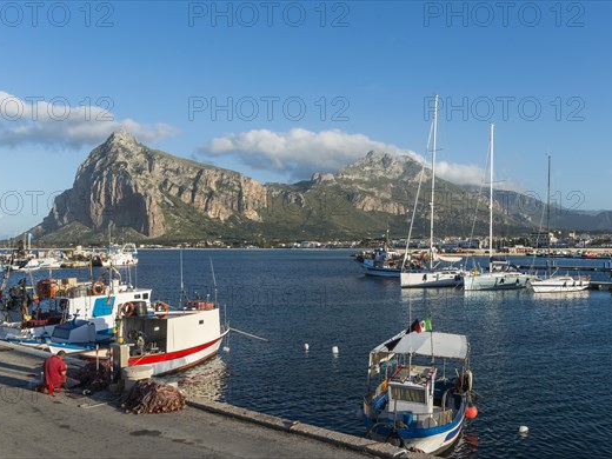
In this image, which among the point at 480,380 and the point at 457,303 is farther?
the point at 457,303

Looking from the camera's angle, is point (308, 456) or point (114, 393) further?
point (114, 393)

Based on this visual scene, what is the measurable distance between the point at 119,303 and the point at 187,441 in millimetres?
26462

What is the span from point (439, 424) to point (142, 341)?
18428 mm

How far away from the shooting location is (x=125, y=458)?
14.6 m

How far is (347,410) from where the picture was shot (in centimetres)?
2876

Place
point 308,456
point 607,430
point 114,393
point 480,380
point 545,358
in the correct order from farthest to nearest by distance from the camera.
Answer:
point 545,358
point 480,380
point 607,430
point 114,393
point 308,456

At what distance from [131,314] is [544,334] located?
3867cm

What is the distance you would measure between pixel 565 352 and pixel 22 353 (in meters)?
39.0

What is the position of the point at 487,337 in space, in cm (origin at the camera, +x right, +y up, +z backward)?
(1682, -999, -5129)

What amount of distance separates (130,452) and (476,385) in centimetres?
2468

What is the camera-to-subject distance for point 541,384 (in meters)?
34.8

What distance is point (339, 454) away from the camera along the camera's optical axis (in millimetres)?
15267

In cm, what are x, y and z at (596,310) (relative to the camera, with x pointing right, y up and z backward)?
(3741, -1043, -7153)

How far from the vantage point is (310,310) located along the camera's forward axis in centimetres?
7000

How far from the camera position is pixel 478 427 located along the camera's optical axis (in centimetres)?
2672

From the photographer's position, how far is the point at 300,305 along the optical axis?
2952 inches

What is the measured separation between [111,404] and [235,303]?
190ft

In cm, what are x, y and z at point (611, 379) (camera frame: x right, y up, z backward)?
(1991, -980, -3618)

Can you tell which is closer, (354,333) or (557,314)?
(354,333)

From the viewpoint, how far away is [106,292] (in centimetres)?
4081

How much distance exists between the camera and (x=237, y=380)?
35.3 m

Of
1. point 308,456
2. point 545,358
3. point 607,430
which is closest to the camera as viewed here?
point 308,456
